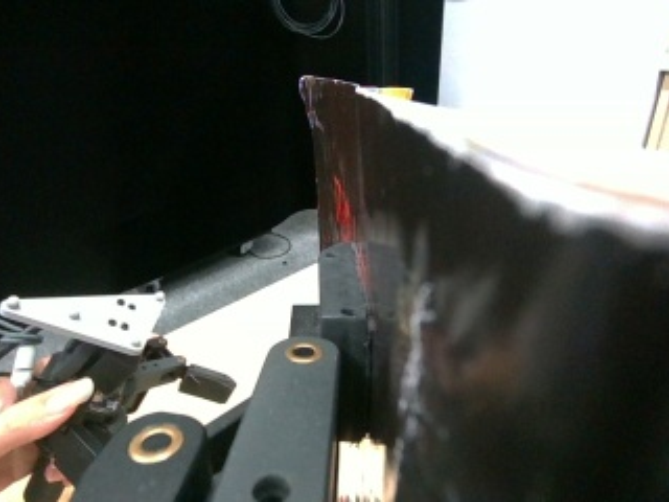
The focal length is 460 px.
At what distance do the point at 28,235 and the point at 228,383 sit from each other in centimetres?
106.7

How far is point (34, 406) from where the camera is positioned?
0.245 meters

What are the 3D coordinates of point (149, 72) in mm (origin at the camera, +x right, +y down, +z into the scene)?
(-500, -484, 1215)

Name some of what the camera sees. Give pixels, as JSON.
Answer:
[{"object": "book", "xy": [513, 291]}]

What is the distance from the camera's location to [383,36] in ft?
4.699

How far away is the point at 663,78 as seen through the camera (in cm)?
118.5

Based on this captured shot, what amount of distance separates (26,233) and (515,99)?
1.517 meters

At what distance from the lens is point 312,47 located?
1.532m

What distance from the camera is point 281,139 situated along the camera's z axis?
5.271 feet

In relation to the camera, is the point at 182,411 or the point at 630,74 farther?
the point at 630,74

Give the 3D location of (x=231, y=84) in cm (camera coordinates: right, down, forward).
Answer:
(-32.0, -51.4, 139.5)

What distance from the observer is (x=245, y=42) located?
137.6cm

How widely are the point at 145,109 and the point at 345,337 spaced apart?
1326 mm

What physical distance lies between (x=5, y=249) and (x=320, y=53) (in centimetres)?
112.3

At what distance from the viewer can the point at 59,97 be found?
1.085m

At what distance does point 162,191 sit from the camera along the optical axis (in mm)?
1366

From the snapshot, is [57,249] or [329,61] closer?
[57,249]

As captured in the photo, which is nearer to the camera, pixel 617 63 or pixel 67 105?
pixel 67 105
